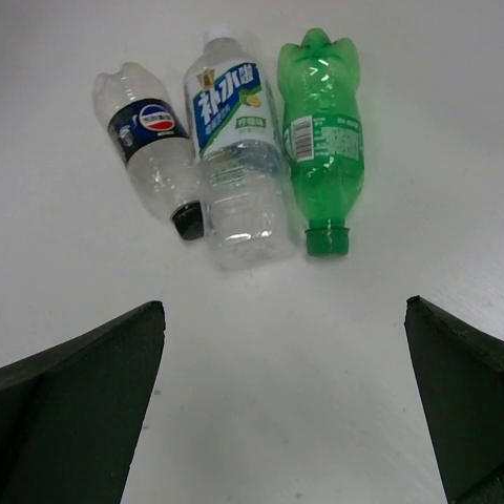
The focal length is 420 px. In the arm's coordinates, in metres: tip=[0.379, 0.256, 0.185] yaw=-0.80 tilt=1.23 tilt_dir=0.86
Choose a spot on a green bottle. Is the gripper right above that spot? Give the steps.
Green bottle: at (322, 158)
Where the gripper would land: (348, 355)
Error right in the picture ≈ -0.002 m
Error up in the picture ≈ 0.120 m
Picture right, in the arm's axes = (cos(yaw), sin(yaw)) = (cos(-0.80), sin(-0.80)) = (0.697, -0.717)
Picture up, in the arm's axes = (-sin(yaw), cos(yaw)) = (0.717, 0.697)
Move = error right × picture right + error up × picture up = -0.002 × (0.697, -0.717) + 0.120 × (0.717, 0.697) = (0.085, 0.085) m
Target = tip + move = (0.379, 0.256) + (0.085, 0.085) = (0.464, 0.341) m
Distance to move = √(0.085² + 0.085²) = 0.120 m
Lined up (within 0.02 m)? 0.120 ≥ 0.02, so no
